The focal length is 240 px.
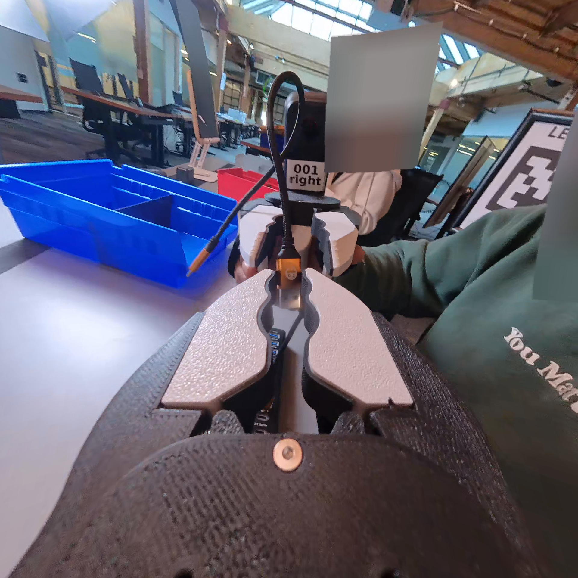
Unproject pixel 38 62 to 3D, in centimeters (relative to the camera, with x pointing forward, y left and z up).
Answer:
(421.7, 435.3, 393.9)

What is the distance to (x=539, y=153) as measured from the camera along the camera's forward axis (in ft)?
1.82

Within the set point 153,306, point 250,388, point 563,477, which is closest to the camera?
point 250,388

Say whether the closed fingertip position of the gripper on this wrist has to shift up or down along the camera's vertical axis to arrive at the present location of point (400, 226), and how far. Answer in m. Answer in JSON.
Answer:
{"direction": "up", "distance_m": 0.275}

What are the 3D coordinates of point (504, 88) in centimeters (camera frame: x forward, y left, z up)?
(485.6, -432.5, 402.4)

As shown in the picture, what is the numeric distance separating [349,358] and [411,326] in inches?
21.33

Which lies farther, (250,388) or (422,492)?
(250,388)

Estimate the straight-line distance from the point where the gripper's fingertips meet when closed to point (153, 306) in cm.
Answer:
27.4

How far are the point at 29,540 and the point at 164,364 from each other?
0.20 metres

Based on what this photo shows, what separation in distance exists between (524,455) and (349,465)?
24.8 centimetres

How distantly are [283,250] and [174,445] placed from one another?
106mm

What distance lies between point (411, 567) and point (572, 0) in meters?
6.48

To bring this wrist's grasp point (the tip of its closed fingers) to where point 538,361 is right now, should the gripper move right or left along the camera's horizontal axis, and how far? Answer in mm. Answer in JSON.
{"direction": "right", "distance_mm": 227}

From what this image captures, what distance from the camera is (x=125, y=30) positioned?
13.531 ft

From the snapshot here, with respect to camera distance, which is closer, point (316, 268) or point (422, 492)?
point (422, 492)

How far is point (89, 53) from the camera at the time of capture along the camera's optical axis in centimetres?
415.2

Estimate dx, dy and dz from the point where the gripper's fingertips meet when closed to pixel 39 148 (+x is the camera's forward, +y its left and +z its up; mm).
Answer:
(2790, 3014, 1690)

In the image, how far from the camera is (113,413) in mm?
61

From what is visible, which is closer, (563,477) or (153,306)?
(563,477)

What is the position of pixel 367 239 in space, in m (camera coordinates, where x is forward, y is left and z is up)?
(1.119, -0.361, 0.229)

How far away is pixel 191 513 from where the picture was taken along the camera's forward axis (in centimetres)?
4.2

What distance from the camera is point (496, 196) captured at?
24.62 inches

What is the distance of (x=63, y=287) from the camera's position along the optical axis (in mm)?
324

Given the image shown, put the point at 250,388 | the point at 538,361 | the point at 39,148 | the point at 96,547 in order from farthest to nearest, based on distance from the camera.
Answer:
the point at 39,148 → the point at 538,361 → the point at 250,388 → the point at 96,547

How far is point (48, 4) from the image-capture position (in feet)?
1.47

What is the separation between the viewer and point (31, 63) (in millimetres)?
4113

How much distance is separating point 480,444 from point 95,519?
7.8cm
